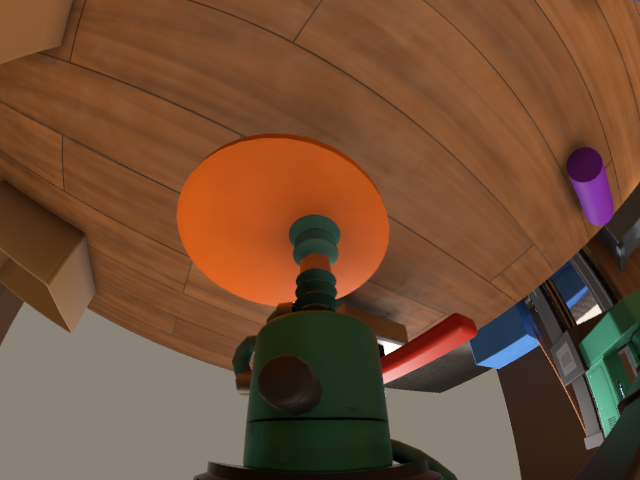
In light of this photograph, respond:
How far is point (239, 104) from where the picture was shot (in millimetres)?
257

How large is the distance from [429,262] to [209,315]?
46.0cm

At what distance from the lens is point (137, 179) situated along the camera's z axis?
0.314 meters

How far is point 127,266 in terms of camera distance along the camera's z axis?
0.439 m

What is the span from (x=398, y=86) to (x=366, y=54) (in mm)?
49

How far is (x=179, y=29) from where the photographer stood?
19.2 centimetres

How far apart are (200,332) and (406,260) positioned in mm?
514

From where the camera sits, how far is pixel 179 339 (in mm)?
631

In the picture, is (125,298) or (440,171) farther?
(125,298)

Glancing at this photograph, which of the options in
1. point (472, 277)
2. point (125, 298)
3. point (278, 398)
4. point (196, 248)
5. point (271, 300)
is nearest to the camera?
point (278, 398)

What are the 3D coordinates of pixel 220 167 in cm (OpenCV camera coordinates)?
(-4.1, -3.0, 10.1)

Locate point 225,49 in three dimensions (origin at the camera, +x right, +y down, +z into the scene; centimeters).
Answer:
(-9.9, -19.9, 21.5)

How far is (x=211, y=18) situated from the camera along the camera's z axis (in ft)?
0.621

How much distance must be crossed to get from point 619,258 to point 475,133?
1.993 meters

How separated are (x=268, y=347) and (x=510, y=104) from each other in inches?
14.12

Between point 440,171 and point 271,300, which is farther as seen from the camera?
point 440,171

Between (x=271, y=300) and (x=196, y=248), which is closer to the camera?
(x=196, y=248)

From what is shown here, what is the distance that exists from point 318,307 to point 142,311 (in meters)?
0.664

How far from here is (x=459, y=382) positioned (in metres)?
3.497

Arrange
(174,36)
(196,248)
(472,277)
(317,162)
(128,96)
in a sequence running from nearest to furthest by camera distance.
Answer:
(317,162) → (196,248) → (174,36) → (128,96) → (472,277)

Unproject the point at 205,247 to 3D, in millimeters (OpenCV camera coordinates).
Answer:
(-61, 4, 131)

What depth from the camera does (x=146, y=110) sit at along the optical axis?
251 mm

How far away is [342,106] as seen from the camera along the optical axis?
0.853ft
